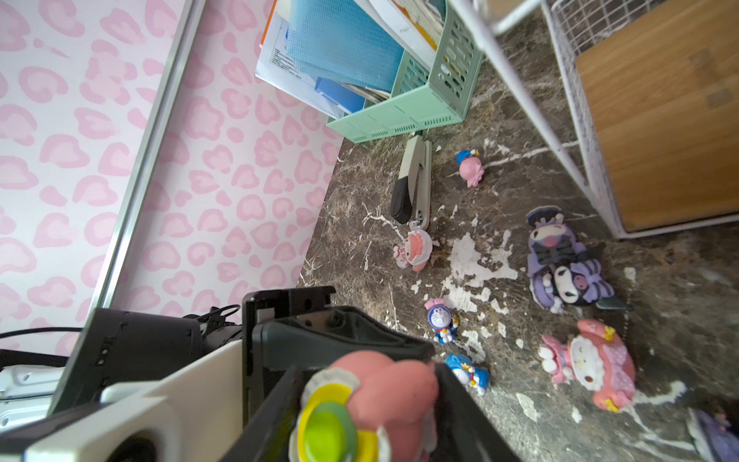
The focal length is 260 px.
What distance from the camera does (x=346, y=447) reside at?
0.07 meters

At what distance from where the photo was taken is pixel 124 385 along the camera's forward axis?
10.5 centimetres

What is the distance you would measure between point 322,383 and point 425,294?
0.32 metres

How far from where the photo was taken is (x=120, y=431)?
0.08 m

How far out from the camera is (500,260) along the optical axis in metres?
0.31

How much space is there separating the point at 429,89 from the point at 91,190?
2.181 feet

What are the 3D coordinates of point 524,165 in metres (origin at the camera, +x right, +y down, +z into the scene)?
(0.191, -0.074, 0.312)

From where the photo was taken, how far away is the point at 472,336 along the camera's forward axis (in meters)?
0.31

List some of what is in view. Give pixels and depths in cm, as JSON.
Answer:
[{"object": "stapler", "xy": [414, 184], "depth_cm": 40.7}, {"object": "purple-and-black figurine", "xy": [547, 240], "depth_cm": 24.5}, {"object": "large pink figurine", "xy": [588, 364], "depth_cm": 19.7}, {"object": "pink-and-white figurine", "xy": [416, 249], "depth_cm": 36.5}, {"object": "yellow-and-green hat", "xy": [330, 433], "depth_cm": 6.9}, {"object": "pink bow", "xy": [434, 304], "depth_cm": 33.7}]

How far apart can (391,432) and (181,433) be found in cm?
8.2

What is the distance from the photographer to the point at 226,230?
0.66m

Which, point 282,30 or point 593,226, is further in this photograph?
point 282,30

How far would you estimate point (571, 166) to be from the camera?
0.470 feet

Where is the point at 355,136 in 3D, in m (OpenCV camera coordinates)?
(-0.028, -0.211, 0.615)

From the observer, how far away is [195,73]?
22.17 inches

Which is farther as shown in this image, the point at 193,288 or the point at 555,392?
the point at 193,288

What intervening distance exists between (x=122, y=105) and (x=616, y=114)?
780mm
